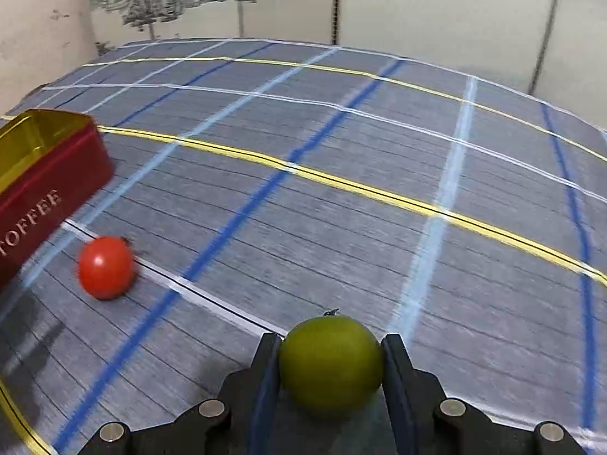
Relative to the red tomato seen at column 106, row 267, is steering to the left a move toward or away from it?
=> toward
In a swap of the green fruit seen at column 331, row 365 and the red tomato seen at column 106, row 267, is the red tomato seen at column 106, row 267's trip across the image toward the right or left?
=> right
